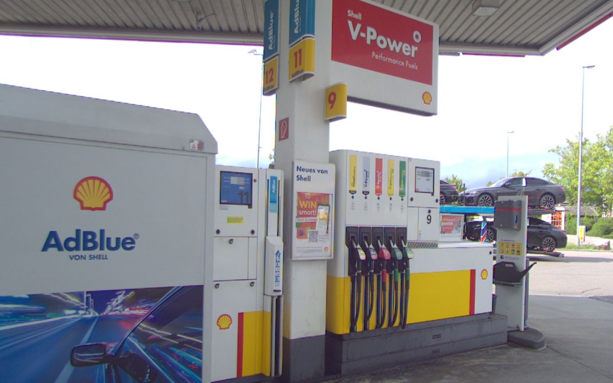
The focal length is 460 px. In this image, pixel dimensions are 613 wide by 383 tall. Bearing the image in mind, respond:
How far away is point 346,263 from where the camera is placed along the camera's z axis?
441cm

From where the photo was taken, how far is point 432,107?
5.42m

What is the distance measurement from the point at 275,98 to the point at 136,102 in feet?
4.76

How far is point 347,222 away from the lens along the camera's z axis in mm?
4448

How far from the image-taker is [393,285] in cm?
474

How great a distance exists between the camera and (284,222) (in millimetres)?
4311

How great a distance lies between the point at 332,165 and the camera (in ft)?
14.7

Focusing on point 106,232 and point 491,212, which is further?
point 491,212

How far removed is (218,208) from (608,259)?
21.9 m

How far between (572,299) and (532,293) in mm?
779

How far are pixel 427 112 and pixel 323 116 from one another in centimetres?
154

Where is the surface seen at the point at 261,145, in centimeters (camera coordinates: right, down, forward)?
(-38, -37, 394)

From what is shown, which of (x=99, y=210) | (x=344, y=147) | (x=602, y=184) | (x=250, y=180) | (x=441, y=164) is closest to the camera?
(x=99, y=210)

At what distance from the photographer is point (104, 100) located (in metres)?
3.29

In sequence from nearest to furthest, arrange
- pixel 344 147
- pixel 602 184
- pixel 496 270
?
pixel 344 147
pixel 496 270
pixel 602 184

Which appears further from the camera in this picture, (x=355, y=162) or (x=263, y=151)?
(x=355, y=162)

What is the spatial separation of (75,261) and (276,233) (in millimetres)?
1656

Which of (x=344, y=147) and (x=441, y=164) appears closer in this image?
(x=344, y=147)

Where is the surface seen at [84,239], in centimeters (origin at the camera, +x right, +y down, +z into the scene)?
(-150, 31, 313)

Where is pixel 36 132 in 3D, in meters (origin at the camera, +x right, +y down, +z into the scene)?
(-1.72, -0.36, 3.00)

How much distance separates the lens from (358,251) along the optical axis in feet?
14.3

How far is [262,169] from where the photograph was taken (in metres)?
4.01

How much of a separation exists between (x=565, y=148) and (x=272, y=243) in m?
76.8
